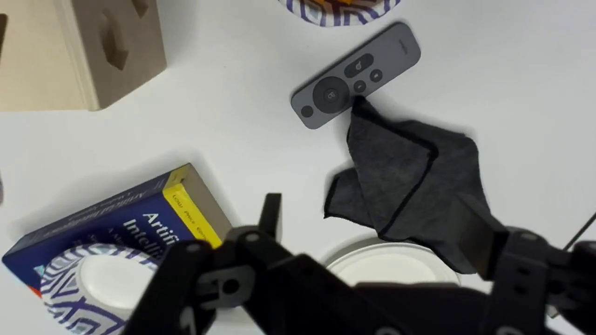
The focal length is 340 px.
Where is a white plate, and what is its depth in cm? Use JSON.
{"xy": [391, 265], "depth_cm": 46.9}
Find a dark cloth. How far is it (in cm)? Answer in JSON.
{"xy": [401, 171], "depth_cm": 37.3}
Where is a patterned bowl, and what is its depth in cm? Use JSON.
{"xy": [111, 281], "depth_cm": 40.6}
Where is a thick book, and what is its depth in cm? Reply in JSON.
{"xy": [139, 223], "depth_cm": 37.4}
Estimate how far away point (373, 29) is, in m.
0.335
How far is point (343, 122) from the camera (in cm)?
37.8
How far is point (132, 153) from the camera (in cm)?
38.4
